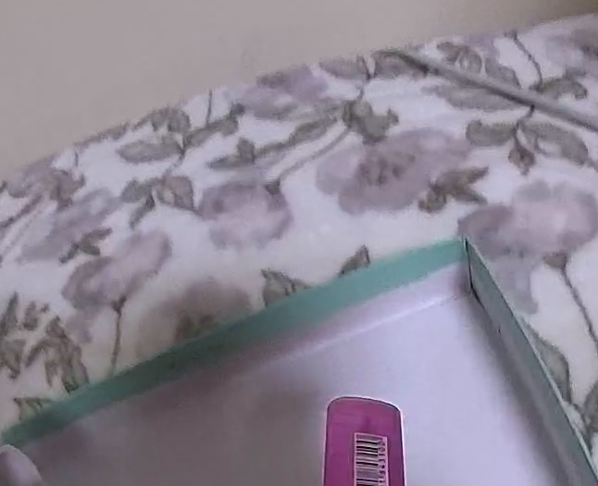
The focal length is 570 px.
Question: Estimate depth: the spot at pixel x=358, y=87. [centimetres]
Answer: 34.8 centimetres

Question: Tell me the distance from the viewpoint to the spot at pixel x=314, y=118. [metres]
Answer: 0.339 metres

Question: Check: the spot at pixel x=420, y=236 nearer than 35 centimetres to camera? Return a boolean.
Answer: true

